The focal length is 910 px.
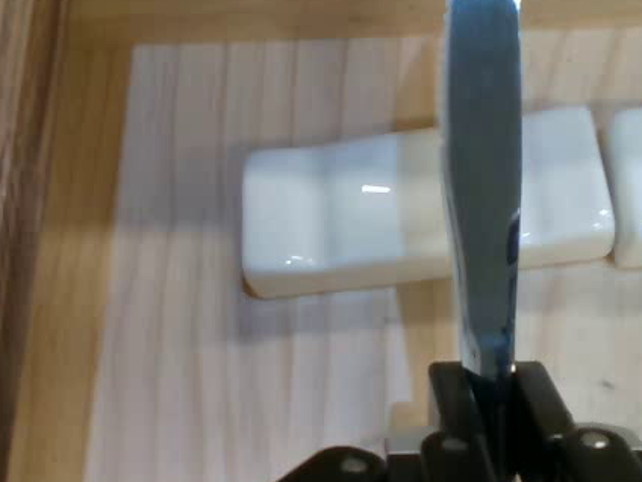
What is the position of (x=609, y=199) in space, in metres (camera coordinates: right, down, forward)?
(0.080, -0.012, 0.254)

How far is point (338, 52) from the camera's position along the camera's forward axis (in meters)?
0.30

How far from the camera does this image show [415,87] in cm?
29.6

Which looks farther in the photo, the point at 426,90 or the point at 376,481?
the point at 426,90

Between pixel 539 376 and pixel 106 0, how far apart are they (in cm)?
19.2

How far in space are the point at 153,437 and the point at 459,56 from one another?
17.1 centimetres

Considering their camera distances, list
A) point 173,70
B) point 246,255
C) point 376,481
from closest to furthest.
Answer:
point 376,481 → point 246,255 → point 173,70

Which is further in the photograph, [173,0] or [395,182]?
[173,0]

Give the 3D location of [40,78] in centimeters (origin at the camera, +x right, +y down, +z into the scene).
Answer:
(-5.9, -3.4, 19.5)

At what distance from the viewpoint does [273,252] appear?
264 mm

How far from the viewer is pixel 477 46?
0.483 ft

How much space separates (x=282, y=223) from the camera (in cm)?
26.7

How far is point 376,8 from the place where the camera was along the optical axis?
288 millimetres

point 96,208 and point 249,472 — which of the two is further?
point 96,208

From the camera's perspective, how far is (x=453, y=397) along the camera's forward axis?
0.16 metres

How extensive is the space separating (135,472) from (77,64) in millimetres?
140

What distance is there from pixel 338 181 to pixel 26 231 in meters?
0.10

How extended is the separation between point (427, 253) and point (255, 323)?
5.9 cm

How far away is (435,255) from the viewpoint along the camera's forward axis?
260mm

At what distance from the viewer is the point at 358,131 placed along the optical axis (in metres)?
0.29

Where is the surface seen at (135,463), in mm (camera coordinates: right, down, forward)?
(-55, 67, 274)

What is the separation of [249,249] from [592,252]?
0.322 ft

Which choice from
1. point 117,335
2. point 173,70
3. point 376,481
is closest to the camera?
point 376,481
